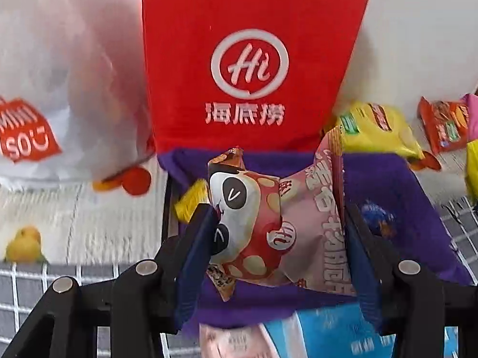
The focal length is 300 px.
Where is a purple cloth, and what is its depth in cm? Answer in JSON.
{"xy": [379, 178], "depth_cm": 41.9}
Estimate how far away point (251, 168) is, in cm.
38.3
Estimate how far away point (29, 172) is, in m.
0.267
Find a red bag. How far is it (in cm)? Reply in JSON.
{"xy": [251, 35], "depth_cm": 28.7}
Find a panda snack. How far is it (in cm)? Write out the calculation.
Position in the image: (280, 227)
Endpoints: (219, 222), (342, 211)
Size in the image = √((342 − 219)² + (222 − 211)²) = 123 px
Physical size ≈ 4.6 cm
Depth = focal length × physical size / size in the image = 300 × 4.6 / 123 = 11.2 cm
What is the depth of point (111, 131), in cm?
30.8
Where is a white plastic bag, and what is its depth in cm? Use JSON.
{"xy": [37, 98], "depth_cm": 21.3}
